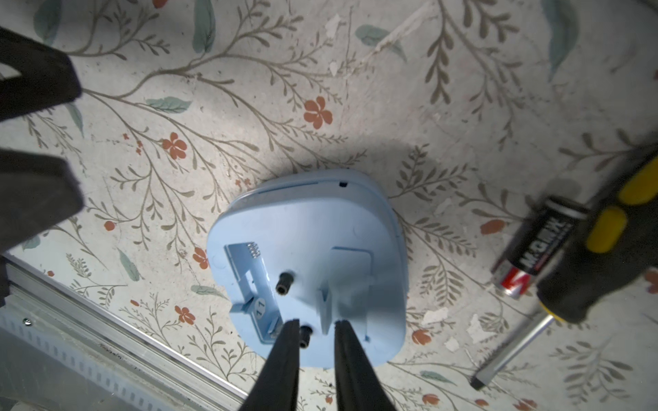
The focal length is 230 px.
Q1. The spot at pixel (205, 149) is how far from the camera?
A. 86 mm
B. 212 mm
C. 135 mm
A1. C

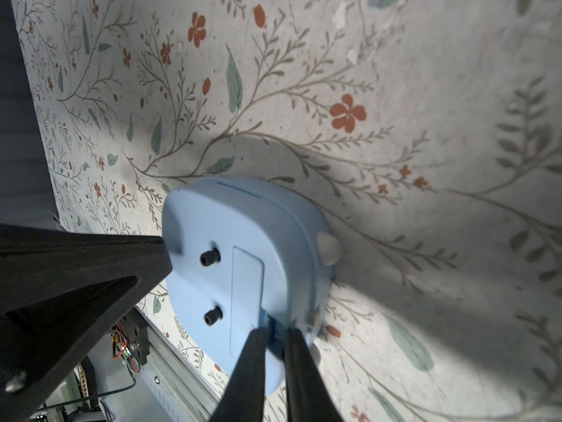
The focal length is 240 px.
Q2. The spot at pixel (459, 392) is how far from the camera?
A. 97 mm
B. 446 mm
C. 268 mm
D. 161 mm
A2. A

